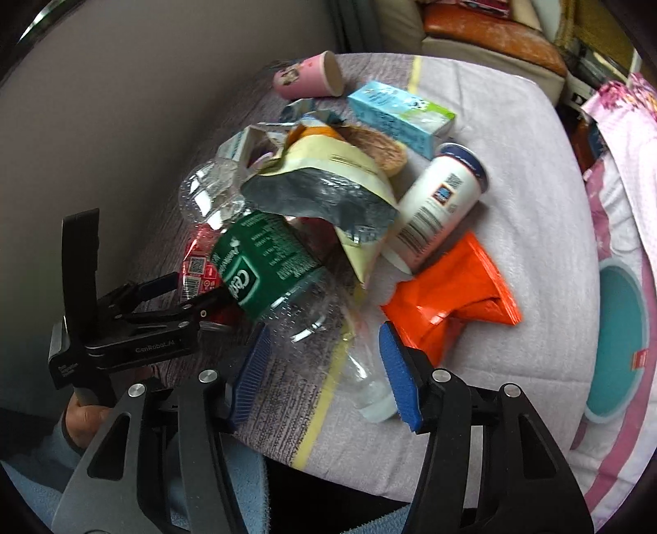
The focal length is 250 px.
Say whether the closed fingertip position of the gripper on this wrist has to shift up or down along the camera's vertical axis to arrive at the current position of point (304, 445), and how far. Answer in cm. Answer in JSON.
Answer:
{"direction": "down", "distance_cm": 11.2}

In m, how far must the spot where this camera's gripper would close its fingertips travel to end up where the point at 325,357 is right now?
0.019

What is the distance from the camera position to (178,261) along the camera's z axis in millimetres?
269

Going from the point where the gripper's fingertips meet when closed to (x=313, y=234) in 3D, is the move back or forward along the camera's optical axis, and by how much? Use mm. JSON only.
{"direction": "forward", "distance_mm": 64}

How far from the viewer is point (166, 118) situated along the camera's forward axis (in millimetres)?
350

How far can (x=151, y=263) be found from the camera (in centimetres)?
28.2

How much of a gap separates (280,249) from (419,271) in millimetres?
116

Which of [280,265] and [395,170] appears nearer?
[280,265]

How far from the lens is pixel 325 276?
147 mm

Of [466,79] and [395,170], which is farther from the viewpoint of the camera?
[466,79]

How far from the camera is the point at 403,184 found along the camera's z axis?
23.0 centimetres

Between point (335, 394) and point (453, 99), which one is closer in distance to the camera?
point (335, 394)

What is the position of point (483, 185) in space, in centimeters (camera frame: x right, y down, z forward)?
(12.8, -6.4, 16.5)

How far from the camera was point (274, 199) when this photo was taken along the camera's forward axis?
0.132 metres

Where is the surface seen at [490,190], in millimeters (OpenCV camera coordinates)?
(165, -74, 204)

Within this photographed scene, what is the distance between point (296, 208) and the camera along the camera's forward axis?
131 millimetres

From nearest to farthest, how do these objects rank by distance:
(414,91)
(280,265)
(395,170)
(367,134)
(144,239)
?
(280,265)
(395,170)
(367,134)
(414,91)
(144,239)

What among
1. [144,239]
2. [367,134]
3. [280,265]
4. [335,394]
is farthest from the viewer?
[144,239]

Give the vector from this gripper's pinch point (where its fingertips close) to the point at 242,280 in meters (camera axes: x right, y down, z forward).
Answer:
(-0.048, -0.028, 0.009)

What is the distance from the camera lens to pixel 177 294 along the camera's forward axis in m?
0.252

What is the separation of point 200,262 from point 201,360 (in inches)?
4.07

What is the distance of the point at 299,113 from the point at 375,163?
10.8cm

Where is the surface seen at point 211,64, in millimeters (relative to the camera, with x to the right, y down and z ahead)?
(-251, -446, 386)

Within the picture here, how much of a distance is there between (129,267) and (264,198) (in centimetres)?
30.5

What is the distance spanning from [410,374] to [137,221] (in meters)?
0.472

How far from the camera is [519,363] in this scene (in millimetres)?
149

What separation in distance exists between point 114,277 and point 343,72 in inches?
20.28
